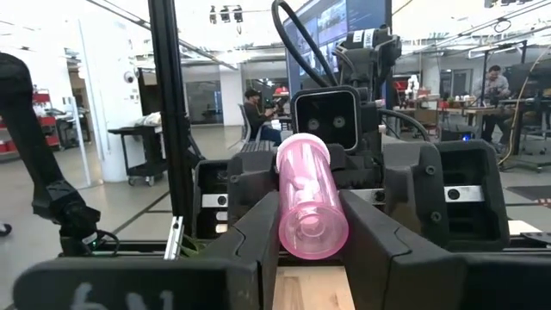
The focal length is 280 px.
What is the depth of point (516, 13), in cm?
416.0
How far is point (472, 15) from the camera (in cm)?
441.6
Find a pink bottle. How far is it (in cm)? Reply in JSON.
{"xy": [312, 224], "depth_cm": 9.2}
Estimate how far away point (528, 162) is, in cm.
371.5
